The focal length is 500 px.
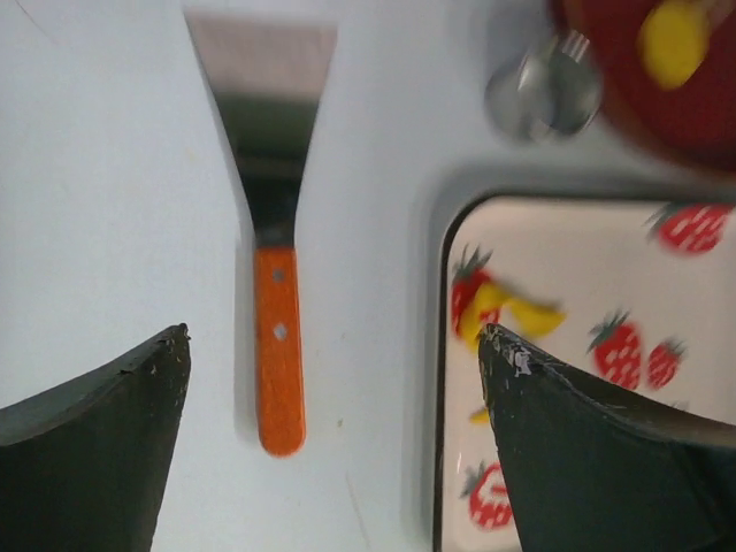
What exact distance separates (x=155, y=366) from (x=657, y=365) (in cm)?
38.2

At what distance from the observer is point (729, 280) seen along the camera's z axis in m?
0.407

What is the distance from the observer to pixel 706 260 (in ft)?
1.299

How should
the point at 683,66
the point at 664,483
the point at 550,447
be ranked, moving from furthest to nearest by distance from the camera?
the point at 683,66 → the point at 550,447 → the point at 664,483

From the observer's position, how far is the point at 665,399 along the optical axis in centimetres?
38.9

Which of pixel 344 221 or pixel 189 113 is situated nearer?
pixel 189 113

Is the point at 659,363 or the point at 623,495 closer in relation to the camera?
the point at 623,495

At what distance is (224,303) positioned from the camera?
268mm

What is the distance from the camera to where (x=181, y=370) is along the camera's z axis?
0.445 feet

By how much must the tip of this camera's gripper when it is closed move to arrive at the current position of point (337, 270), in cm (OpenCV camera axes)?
(-0.8, -2.2, 14.1)

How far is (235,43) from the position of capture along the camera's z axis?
10.31 inches

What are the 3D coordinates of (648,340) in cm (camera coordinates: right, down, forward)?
(20.8, 4.8, 37.9)

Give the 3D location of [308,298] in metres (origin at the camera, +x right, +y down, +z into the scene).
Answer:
(-0.035, 0.013, 0.285)

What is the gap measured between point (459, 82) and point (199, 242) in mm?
187

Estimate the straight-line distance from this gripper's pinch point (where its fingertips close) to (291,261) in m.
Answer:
0.132

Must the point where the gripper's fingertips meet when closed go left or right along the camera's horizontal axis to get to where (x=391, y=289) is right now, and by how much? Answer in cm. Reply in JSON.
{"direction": "right", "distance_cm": 2.4}

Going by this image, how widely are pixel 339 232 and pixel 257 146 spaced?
6.7 cm

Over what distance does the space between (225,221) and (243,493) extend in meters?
0.155

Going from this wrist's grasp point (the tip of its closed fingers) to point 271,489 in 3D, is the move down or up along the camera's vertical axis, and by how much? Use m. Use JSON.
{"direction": "down", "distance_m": 0.105}

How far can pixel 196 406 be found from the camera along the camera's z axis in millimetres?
265

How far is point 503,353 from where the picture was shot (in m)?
0.131

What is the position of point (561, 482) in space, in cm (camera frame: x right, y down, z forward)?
(3.7, 4.0, 9.7)

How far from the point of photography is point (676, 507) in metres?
0.065

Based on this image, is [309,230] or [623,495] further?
[309,230]

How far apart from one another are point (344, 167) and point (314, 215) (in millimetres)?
34

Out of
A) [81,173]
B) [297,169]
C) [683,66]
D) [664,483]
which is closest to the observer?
[664,483]

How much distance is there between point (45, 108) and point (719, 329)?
0.486 meters
